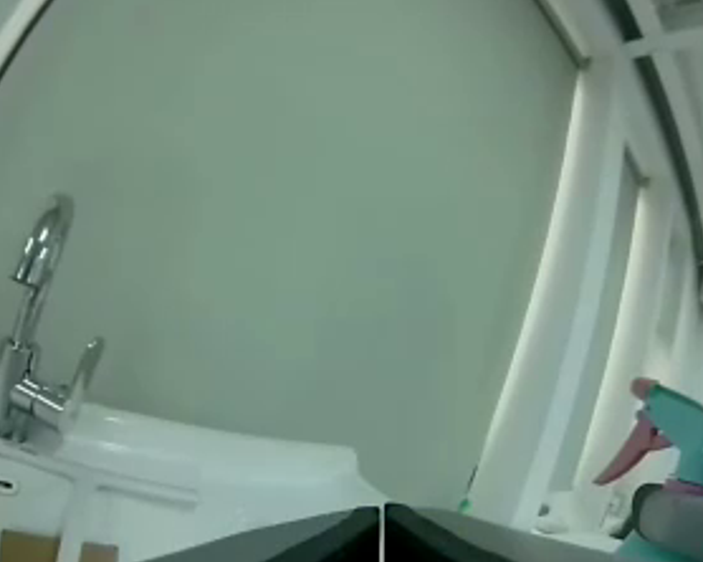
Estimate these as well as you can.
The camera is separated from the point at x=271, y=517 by 41.6 centimetres.
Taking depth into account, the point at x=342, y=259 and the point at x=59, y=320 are 57.2 centimetres apart.
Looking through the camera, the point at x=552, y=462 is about 119.4 centimetres away.
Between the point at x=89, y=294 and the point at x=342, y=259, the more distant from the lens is the point at x=342, y=259.
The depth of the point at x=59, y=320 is 54.5 centimetres.
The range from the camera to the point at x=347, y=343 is 88.8 centimetres.
